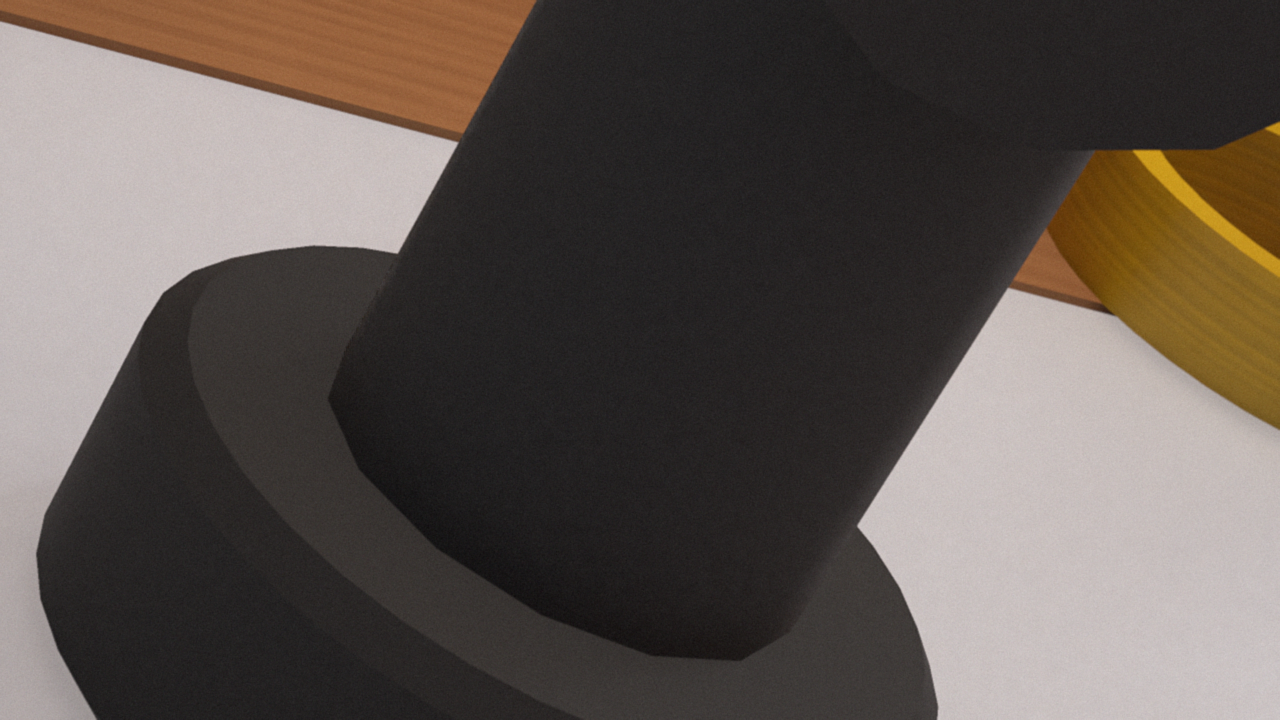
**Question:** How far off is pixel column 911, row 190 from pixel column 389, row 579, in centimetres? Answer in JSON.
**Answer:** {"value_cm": 6.6}

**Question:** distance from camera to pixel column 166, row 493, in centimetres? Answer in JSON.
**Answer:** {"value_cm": 36.8}

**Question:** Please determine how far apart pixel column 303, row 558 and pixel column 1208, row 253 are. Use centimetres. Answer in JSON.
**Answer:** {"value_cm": 30.1}

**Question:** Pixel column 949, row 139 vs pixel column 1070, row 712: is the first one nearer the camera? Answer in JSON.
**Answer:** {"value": true}

